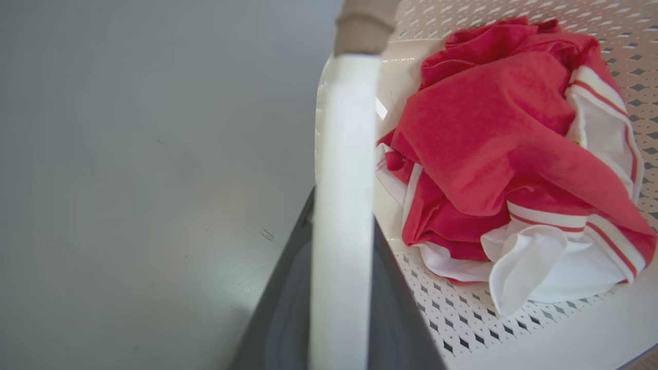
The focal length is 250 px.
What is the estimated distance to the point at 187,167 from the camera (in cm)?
34.9

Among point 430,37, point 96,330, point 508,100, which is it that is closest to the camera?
point 508,100

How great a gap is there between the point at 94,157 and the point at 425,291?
0.422m

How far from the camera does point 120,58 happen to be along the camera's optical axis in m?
0.320

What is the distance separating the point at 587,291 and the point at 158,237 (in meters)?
0.455

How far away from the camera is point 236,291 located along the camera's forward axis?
0.358 meters

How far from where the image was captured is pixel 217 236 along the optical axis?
14.02 inches

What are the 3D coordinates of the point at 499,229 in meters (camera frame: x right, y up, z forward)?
(0.125, -0.039, 0.179)

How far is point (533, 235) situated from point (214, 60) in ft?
1.327

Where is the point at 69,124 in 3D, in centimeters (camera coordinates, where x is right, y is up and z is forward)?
(-33.9, 6.8, 31.0)

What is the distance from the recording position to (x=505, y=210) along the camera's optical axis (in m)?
0.176

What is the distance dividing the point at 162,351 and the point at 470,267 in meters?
0.413

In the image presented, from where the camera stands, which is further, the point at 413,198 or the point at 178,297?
the point at 178,297

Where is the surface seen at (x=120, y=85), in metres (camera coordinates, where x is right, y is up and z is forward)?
(-0.277, 0.121, 0.322)

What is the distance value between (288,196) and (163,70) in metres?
0.243

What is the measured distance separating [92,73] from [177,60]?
10.7 centimetres

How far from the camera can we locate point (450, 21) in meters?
0.176

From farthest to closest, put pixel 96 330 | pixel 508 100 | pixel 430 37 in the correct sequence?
1. pixel 96 330
2. pixel 430 37
3. pixel 508 100

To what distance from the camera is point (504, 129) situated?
14.4 centimetres

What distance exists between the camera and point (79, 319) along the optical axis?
0.313 m

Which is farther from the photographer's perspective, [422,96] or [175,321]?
[175,321]

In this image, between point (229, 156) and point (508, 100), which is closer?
point (508, 100)

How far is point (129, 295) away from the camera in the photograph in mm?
327
